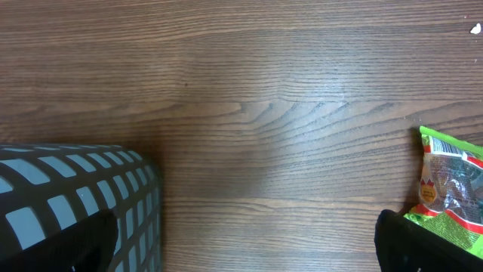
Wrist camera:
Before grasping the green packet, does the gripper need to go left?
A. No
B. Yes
A

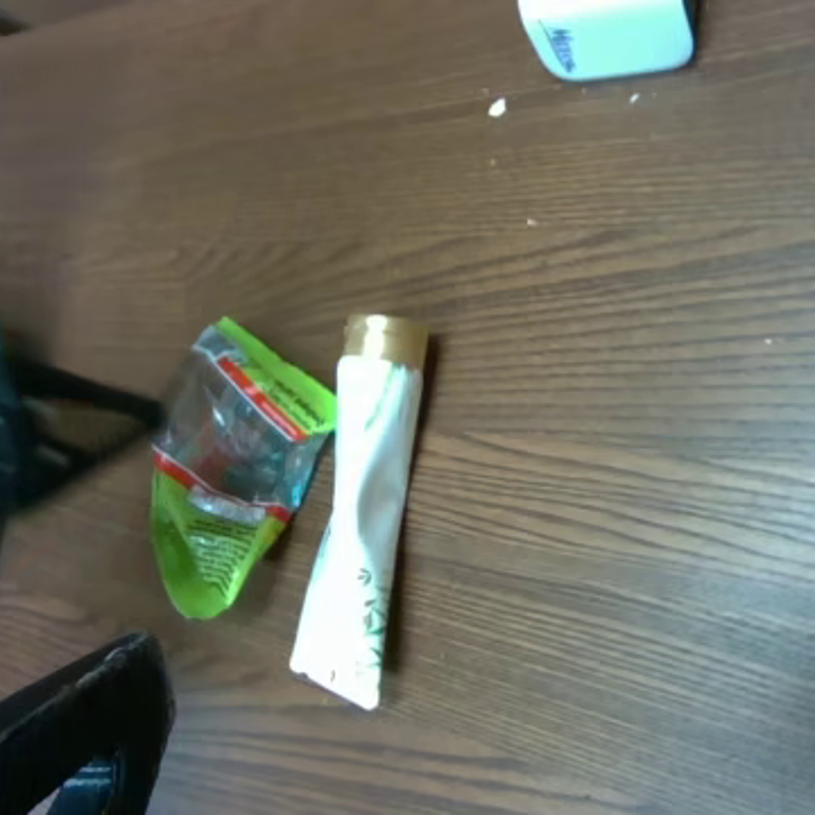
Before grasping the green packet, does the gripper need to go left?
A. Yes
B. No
A

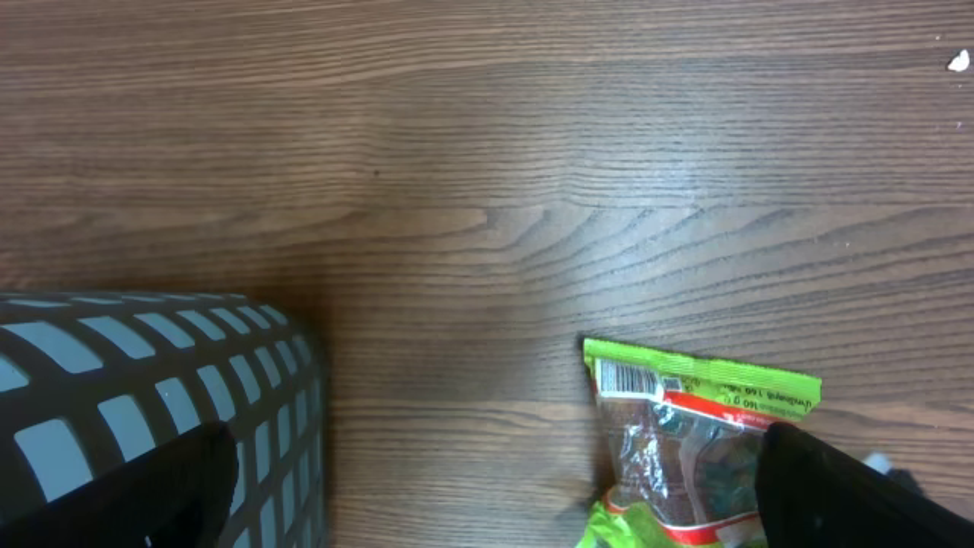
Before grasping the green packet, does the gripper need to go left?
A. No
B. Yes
A

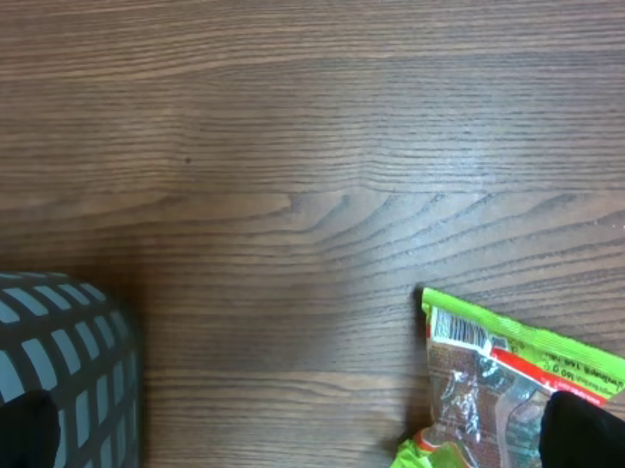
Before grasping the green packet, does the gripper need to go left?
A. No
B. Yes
A

